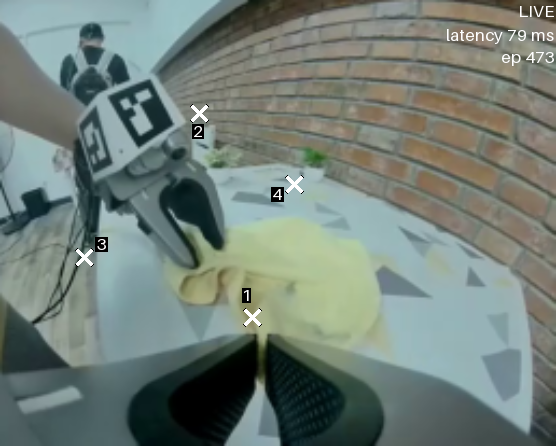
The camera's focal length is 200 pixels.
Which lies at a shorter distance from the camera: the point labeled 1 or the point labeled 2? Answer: point labeled 1
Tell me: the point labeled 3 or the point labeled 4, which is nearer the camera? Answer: point labeled 4
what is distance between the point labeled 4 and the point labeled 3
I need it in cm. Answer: 160
